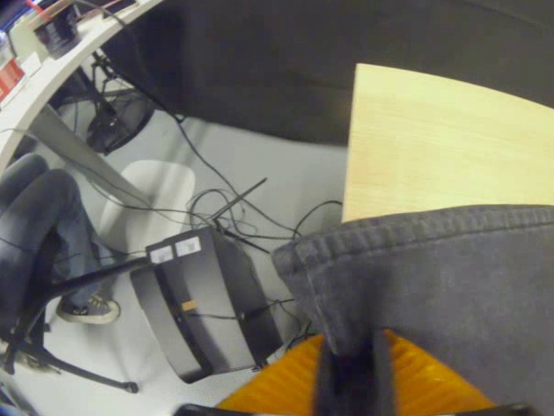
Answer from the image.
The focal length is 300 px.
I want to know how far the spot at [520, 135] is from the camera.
0.195m
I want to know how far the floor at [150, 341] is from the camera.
1.138m
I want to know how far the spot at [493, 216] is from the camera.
0.163m
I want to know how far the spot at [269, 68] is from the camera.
0.817m
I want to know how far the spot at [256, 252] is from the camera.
1.145m
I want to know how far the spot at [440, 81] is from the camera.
0.229m
